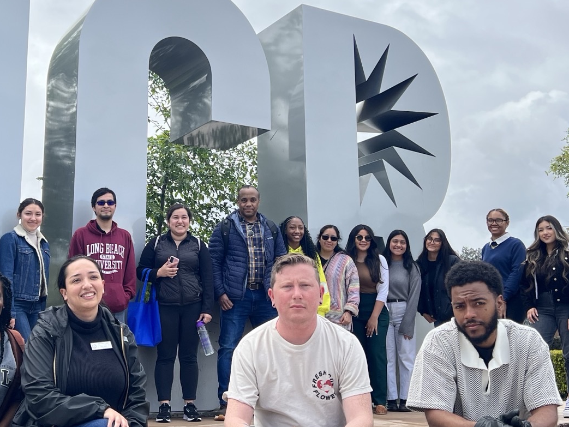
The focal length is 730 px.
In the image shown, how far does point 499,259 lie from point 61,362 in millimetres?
4581

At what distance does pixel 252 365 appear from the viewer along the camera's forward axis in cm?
315

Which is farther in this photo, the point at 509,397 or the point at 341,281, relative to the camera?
the point at 341,281

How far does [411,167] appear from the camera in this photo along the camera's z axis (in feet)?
28.3

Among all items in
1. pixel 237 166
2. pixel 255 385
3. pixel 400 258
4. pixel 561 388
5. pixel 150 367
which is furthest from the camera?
pixel 237 166

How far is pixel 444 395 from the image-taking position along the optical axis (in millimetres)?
3124

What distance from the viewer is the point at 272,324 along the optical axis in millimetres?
3243

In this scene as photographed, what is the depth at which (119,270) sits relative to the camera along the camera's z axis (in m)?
5.67

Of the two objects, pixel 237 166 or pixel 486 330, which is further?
pixel 237 166

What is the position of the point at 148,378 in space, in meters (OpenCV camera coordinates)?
(-1.21, 1.45, 6.40)

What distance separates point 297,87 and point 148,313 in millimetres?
3091

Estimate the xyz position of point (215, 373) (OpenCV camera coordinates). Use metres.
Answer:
(-0.64, 1.46, 6.70)

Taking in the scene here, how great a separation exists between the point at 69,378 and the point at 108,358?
0.21m

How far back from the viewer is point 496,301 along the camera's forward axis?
3201 millimetres

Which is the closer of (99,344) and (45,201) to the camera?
(99,344)

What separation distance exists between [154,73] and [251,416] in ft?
17.1

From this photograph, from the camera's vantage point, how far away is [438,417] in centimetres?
309

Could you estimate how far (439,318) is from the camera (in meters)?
7.40

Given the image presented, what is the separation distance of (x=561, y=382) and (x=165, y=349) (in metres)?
6.79

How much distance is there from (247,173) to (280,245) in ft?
41.0

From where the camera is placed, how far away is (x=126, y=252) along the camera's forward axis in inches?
227

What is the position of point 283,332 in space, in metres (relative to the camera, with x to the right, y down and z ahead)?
(-0.01, 0.51, 3.17)

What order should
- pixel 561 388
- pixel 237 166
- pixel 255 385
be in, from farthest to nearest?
pixel 237 166
pixel 561 388
pixel 255 385
